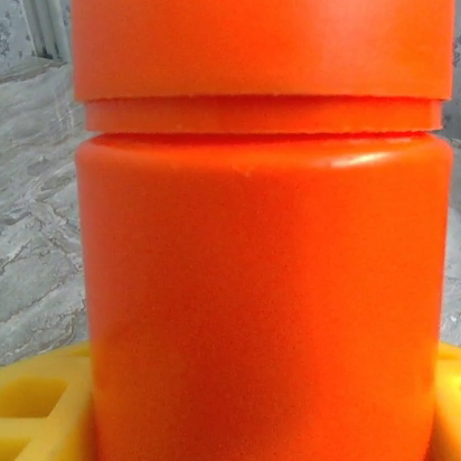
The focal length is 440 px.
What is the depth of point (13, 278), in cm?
38.7
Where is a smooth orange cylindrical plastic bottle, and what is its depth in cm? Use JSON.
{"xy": [264, 64], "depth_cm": 4.1}
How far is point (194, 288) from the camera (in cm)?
4.6
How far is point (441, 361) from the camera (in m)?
0.07
